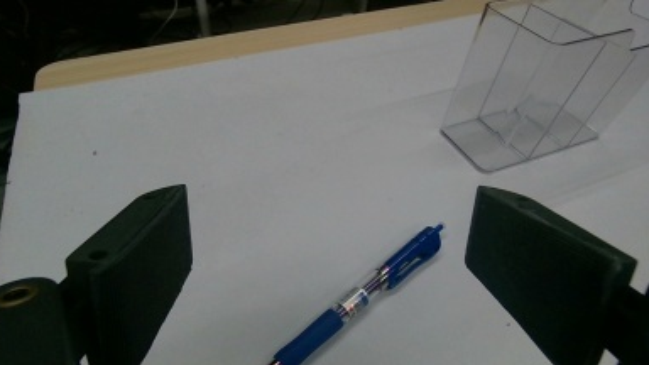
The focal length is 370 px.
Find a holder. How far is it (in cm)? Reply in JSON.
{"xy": [538, 83], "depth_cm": 21.5}
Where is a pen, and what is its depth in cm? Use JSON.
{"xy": [354, 305], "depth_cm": 19.1}
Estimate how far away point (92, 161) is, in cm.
26.9
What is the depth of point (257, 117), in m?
0.308
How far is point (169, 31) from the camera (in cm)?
150.4
